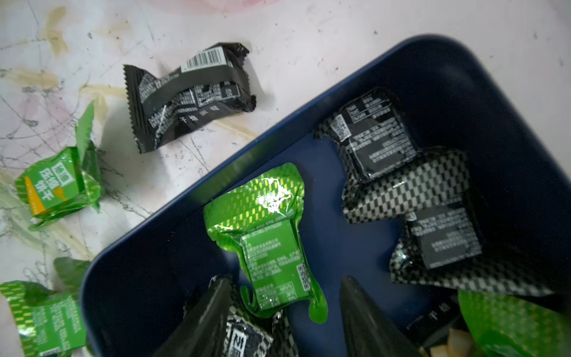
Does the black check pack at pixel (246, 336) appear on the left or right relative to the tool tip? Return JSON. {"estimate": "left"}
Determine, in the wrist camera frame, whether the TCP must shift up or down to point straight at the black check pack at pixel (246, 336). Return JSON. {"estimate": "down"}
